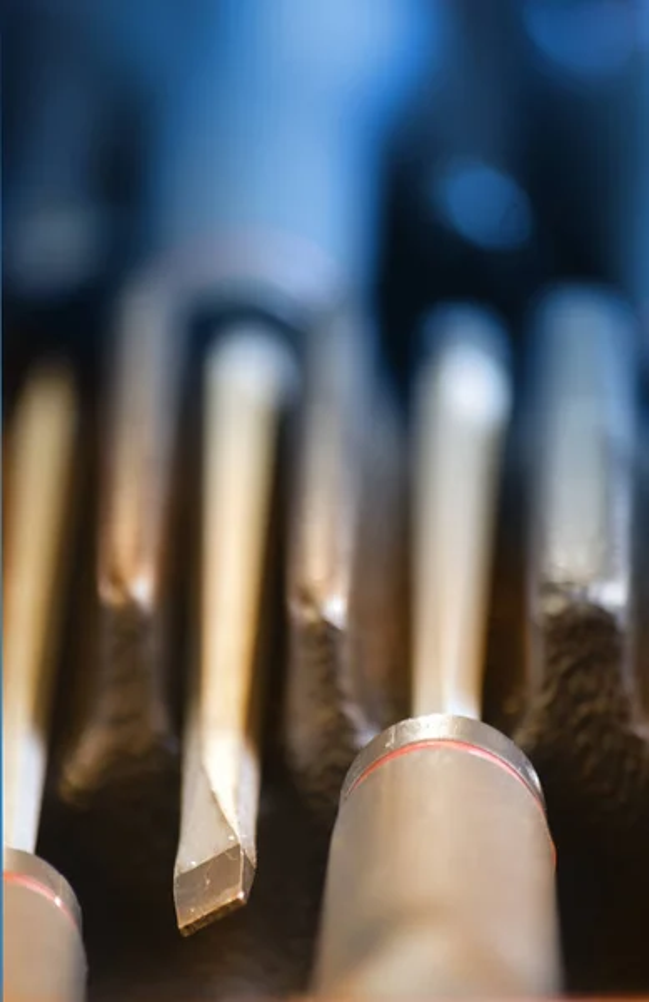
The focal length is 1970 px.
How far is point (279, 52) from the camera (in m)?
0.167
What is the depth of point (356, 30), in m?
0.167
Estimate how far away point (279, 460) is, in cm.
14.9
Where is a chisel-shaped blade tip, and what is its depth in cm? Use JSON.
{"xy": [209, 864], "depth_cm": 11.5}
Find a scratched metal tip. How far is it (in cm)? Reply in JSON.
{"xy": [212, 889], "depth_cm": 11.4}
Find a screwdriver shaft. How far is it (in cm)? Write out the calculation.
Pixel: (229, 628)
Edges: (204, 924), (249, 328)
Apparent span = sqrt((249 - 204)^2 + (924 - 328)^2) = 598 px
Real span ≈ 4.3 cm
Depth = focal length * real span / apparent span = 1970 * 4.3 / 598 = 14.2 cm
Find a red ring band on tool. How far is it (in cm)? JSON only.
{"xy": [457, 748], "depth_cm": 11.5}
